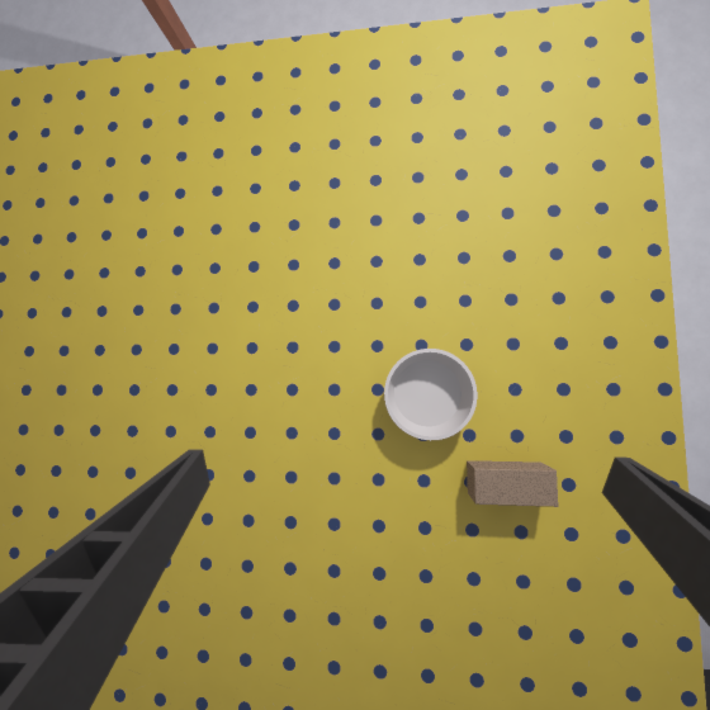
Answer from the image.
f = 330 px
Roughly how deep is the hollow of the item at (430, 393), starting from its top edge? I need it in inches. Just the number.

1

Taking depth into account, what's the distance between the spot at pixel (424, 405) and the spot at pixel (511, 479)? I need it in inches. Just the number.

4

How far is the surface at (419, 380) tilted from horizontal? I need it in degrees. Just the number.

0

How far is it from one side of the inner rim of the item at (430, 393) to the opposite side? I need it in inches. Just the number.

3

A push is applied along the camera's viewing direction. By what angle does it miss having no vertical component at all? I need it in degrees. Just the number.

82

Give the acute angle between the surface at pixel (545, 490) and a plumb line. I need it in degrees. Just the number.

90

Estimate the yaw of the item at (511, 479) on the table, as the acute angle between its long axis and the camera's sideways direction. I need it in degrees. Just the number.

0

